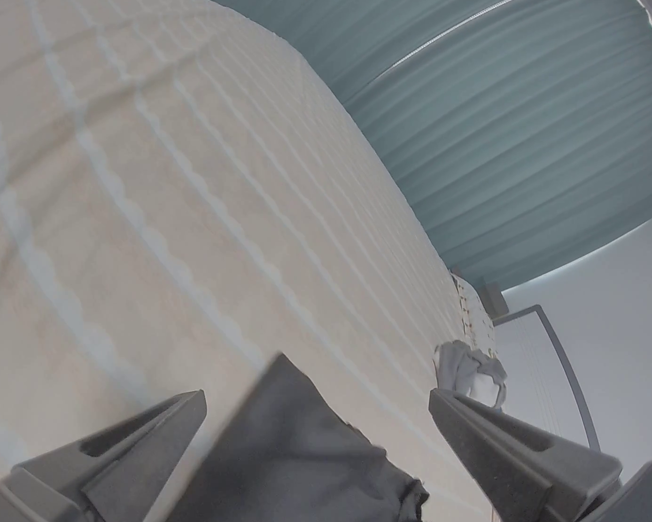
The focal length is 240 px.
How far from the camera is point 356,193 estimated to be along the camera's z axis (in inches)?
22.47

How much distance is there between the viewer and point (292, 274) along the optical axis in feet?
0.866

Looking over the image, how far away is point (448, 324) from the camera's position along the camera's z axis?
794mm

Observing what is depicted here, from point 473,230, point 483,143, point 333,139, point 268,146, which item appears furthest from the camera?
point 473,230

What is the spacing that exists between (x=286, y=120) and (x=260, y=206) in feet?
0.924

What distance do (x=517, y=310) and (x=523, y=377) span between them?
559 mm

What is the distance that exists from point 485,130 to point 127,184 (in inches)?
66.75

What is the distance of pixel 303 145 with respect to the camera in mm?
451

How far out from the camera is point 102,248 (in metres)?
0.122

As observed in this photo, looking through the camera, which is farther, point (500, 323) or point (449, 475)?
point (500, 323)

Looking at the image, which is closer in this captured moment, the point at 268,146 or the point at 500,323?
the point at 268,146

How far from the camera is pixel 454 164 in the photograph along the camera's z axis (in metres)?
1.368

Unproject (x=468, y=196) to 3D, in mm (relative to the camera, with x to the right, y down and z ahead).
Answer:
(915, -423, 1426)

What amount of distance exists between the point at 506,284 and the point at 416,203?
3.105 ft

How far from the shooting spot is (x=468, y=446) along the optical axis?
59 millimetres

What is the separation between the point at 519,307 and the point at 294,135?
5.734 feet

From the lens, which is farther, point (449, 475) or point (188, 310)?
point (449, 475)

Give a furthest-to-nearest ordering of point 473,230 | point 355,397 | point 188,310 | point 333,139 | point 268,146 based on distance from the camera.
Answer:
point 473,230, point 333,139, point 268,146, point 355,397, point 188,310

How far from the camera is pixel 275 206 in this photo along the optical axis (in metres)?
0.293

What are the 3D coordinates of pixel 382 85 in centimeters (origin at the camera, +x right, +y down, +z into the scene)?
(34.6, -106.1, 128.7)

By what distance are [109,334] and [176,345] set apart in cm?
4.4

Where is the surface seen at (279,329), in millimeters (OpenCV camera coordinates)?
(-42, 63, 215)

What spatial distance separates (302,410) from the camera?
0.591 ft
